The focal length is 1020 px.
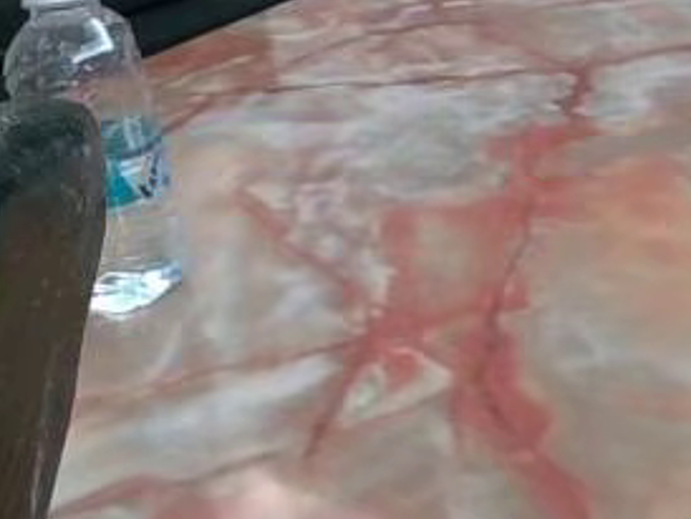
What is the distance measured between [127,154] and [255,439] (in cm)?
12.2

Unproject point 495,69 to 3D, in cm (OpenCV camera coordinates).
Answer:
(9.3, -11.9, 63.4)

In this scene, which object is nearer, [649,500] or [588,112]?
[649,500]

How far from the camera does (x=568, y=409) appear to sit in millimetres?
312

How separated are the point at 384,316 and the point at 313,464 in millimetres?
85

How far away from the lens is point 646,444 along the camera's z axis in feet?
0.96

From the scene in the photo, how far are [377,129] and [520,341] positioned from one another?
0.24 metres

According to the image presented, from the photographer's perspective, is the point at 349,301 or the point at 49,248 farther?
the point at 349,301

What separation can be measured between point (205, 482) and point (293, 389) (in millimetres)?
50

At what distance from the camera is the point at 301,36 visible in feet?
2.57

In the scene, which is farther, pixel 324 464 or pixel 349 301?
pixel 349 301

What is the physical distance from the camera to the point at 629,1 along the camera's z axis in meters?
0.76

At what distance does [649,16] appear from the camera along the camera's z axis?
27.96 inches

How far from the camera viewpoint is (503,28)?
0.72 metres

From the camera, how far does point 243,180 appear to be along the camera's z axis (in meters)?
0.52

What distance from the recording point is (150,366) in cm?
36.5

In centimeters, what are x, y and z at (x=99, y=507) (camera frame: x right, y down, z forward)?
(-7.1, 7.1, 29.8)

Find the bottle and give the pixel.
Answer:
(104, 154)
